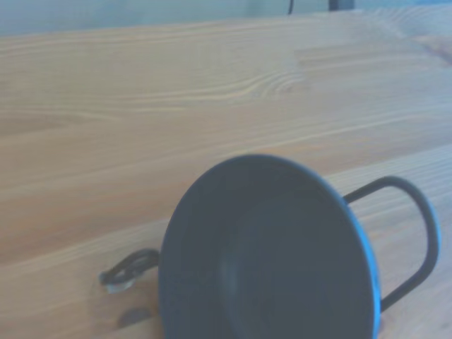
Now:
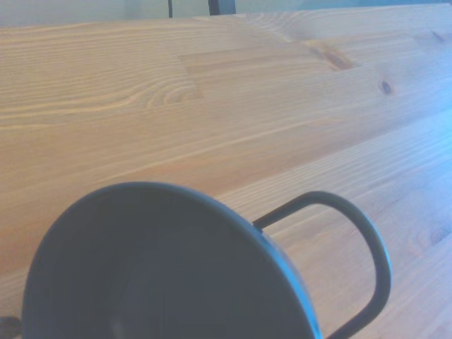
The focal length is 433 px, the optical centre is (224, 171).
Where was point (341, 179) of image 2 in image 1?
[435, 175]
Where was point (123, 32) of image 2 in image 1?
[248, 28]
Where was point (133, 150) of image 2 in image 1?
[247, 132]
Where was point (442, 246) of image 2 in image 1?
out of view
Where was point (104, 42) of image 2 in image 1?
[232, 38]
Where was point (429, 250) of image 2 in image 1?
out of view
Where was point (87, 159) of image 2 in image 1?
[212, 137]
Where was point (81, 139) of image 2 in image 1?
[208, 121]
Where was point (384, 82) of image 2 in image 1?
out of view
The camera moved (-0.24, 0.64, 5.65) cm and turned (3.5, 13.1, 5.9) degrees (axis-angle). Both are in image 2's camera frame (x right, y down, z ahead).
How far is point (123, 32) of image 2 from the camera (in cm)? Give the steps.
Same point in image 1: (248, 28)
Lens distortion: small
Without the rotation = (248, 28) rotated by (-3.5, -13.1, -5.9) degrees = (135, 58)
Shift in y = 58 − 32 = 26 px
Pixels from centre = 58 − 171 = -113 px
Depth = (focal length × move down − pixels from centre × move ahead) / shift = (433 × 0.64 − (-113) × 5.65) / 26 = (277.12 − (-638.45)) / 26 = 915.57 / 26 = 35.2 cm
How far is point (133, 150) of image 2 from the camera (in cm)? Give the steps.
Same point in image 1: (247, 132)
Lens distortion: small
Without the rotation = (247, 132) rotated by (-3.5, -13.1, -5.9) degrees = (145, 161)
Shift in x = 145 − 133 = 12 px
Pixels from centre = 145 − 224 = -79 px
Depth = (focal length × move right − pixels from centre × move ahead) / shift = (433 × (-0.24) − (-79) × 5.65) / 12 = (-103.92 − (-446.35)) / 12 = 342.43 / 12 = 28.5 cm
